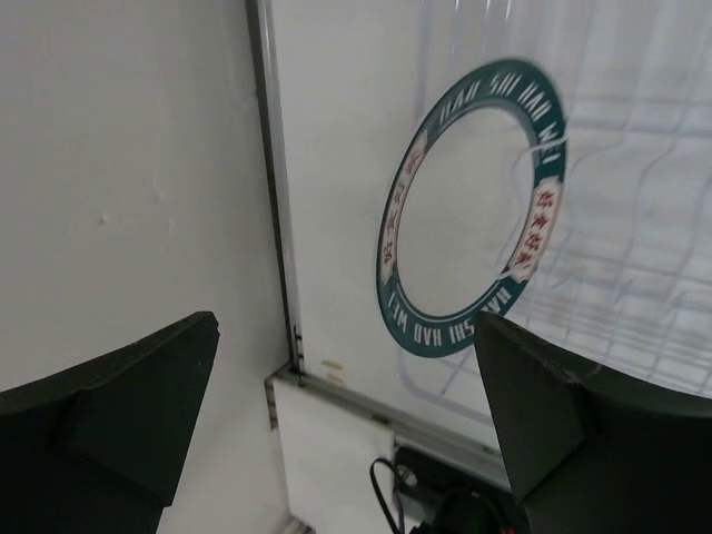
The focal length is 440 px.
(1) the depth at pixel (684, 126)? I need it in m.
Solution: 0.267
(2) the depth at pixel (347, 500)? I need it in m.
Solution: 0.613
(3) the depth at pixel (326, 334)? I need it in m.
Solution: 0.522
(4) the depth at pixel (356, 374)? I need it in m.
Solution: 0.517
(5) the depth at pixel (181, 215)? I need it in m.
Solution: 0.459
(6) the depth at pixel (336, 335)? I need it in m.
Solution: 0.512
